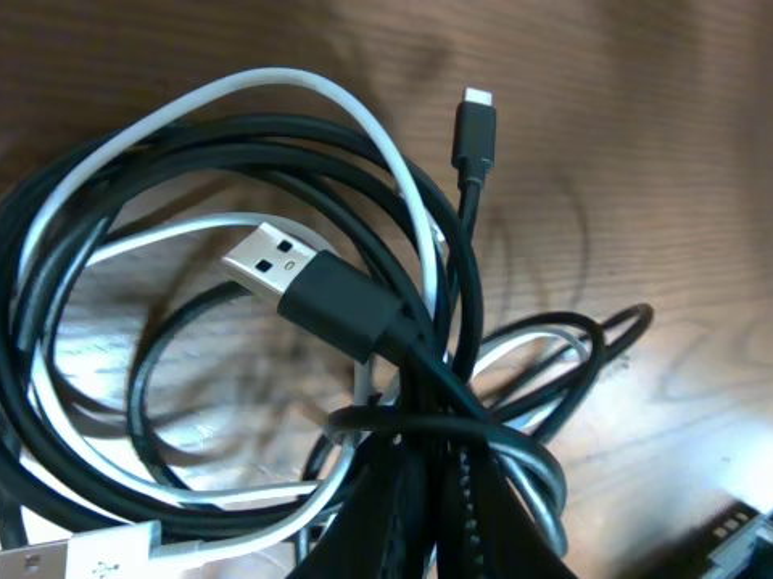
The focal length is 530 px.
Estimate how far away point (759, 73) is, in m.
0.269
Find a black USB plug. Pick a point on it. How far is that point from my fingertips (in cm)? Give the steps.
Where the fingertips would meet: pixel (429, 475), depth ≈ 9.5 cm
Black USB plug: pixel (305, 280), depth ≈ 10.3 cm
Forward = object depth - fingertip depth = 10.3 - 9.5 = 0.8 cm
Right of the fingertips ≈ -2.5 cm
Down from the fingertips ≈ -3.6 cm
Distance = √(forward² + right² + down²) = √(0.8² + (-2.5)² + (-3.6)²) = 4.5 cm
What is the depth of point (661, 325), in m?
0.292
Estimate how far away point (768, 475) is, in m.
0.537
